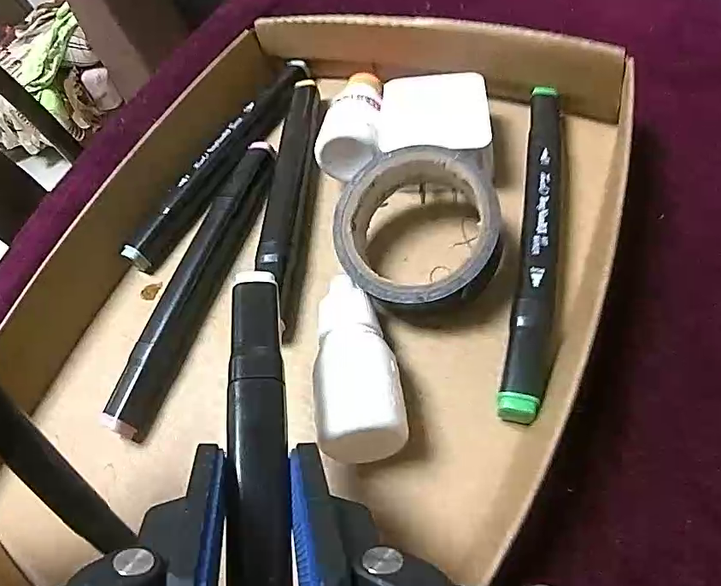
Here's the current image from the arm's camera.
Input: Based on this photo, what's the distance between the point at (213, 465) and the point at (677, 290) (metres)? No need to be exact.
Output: 0.17
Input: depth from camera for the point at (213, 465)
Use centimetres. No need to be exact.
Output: 10
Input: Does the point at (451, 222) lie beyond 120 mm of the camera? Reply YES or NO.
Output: YES.
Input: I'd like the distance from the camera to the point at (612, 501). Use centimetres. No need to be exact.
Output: 14
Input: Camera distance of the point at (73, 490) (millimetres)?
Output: 128
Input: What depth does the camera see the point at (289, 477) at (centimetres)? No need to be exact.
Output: 11
